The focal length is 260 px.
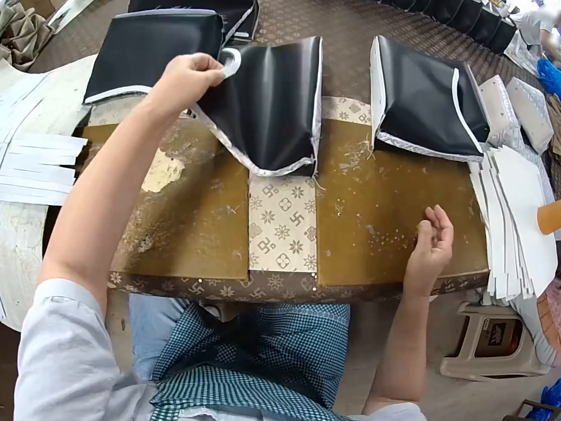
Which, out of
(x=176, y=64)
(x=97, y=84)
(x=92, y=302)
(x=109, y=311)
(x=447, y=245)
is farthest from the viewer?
(x=109, y=311)

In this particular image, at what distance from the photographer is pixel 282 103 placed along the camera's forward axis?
0.399 meters

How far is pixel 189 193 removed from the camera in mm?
416

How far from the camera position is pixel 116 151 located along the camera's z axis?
23.3 cm

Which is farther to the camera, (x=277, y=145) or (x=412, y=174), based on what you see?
(x=412, y=174)

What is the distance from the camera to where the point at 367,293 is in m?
0.408

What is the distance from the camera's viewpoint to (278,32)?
612 mm

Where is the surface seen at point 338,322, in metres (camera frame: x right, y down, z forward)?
(0.128, 0.244, 0.531)

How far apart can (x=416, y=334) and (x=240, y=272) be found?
29.4 cm

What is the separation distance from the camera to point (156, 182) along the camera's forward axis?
41.6cm

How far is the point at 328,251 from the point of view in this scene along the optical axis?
1.333 feet

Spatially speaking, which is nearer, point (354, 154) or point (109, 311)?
point (354, 154)

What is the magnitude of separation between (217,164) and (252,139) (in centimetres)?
9.0

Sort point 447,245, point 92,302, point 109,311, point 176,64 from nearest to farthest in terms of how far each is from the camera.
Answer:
point 92,302, point 176,64, point 447,245, point 109,311

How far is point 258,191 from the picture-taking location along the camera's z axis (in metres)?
0.438

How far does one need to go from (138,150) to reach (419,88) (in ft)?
1.656

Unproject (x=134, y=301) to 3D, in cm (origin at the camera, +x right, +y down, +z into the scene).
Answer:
(-32.3, 20.5, 49.9)

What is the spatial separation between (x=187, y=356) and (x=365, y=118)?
61.5 centimetres

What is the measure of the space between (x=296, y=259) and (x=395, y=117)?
300 mm

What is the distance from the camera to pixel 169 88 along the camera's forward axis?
10.00 inches

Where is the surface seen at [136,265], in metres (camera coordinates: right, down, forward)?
(-0.225, 0.089, 0.363)

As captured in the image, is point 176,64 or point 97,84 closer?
point 176,64

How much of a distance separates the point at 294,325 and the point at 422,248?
316 millimetres
